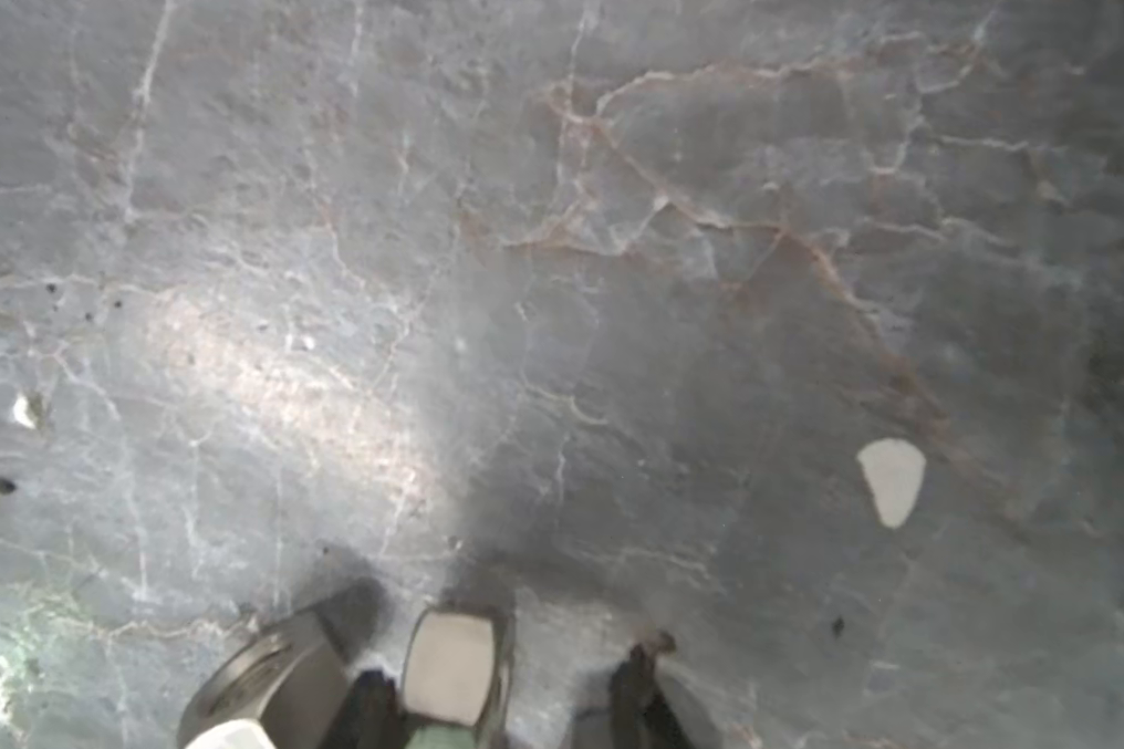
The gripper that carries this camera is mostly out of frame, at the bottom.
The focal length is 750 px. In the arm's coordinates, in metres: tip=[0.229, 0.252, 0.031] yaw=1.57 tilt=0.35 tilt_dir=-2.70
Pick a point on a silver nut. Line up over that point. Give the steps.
Silver nut: pixel (260, 713)
Spot straight below the gripper: (504, 657)
Offset right in the image ≈ -0.032 m
Offset up in the image ≈ -0.003 m
Image right, in the arm's axes = (cos(yaw), sin(yaw)) = (cos(1.57), sin(1.57)) = (0.001, 1.000)
Image up, in the arm's axes = (-sin(yaw), cos(yaw)) = (-1.000, 0.001)
Move = offset right · image right + offset up · image up = -0.032 · (0.001, 1.000) + (-0.003) · (-1.000, 0.001) = (0.003, -0.032) m
Target = tip + move = (0.229, 0.252) + (0.003, -0.032) = (0.232, 0.220) m
Distance to move = √(0.003² + (-0.032)²) = 0.032 m
Lined up before moving (within 0.02 m)? 0.032 ≥ 0.02, so no
